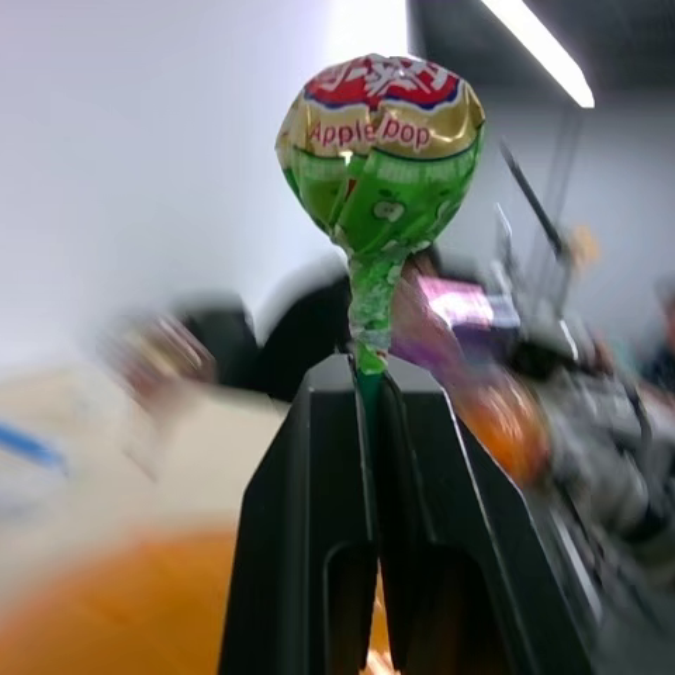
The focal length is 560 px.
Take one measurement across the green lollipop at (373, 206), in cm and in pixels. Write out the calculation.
Physical size ≈ 3.2 cm
Endpoints: (279, 162), (438, 237)
Size in pixels = √((438 - 279)² + (237 - 162)²) = 176 px
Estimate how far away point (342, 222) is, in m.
0.09
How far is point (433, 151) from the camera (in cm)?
8.7
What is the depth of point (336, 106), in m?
0.09
